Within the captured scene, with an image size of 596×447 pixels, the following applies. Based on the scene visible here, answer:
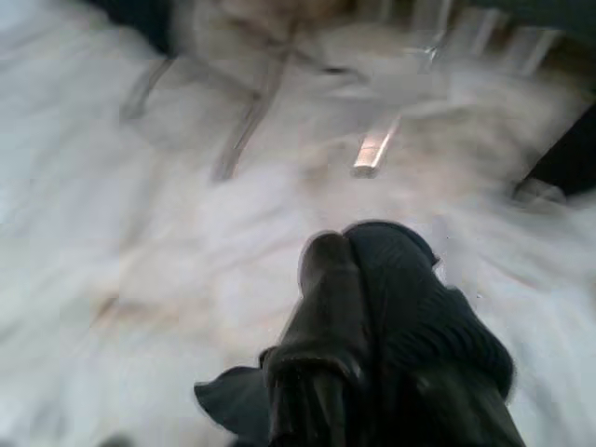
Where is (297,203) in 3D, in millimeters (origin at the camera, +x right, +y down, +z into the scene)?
(-4, -38, 941)

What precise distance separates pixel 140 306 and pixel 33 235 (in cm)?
34.3

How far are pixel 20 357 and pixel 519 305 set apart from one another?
106.6cm

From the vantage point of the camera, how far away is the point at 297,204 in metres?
0.940

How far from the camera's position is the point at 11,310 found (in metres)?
0.821

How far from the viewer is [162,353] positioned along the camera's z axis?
776mm

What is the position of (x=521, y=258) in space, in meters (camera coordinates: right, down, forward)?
(0.515, 0.091, 0.872)

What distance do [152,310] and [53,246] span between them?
0.988 ft

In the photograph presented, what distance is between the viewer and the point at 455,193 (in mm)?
968

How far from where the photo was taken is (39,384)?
767 mm

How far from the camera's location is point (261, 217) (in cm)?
91.8

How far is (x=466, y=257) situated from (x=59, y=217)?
98.2 centimetres

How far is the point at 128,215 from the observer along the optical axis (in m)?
0.920

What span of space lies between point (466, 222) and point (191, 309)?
67.3 centimetres

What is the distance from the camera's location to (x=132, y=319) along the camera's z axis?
808mm

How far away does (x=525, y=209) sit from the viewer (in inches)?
37.30

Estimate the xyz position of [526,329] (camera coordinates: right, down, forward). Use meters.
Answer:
(0.482, 0.234, 0.799)

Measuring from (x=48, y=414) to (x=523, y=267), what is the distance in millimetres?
1051
